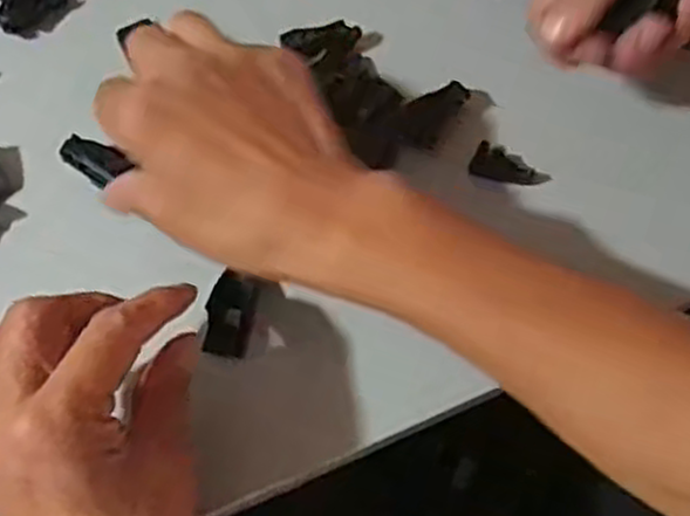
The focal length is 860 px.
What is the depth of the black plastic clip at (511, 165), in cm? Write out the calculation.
Edge pixels: (473, 154), (547, 181)
Physical size: about 3.7 cm
Size in pixels = sqrt((547 - 473)^2 + (181 - 154)^2) = 79 px
Distance = focal length * physical size / size in pixels = 860 * 3.7 / 79 = 40.3 cm
